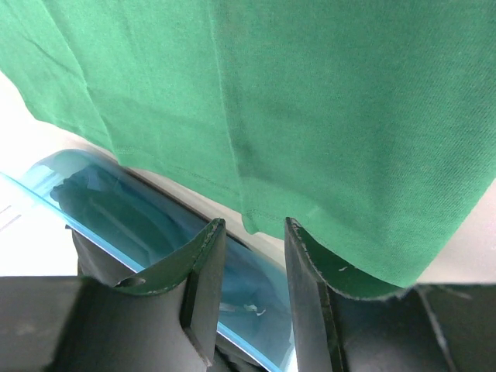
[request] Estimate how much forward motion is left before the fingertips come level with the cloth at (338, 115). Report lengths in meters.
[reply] about 0.018 meters
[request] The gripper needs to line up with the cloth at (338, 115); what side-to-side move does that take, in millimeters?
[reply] right: 33 millimeters
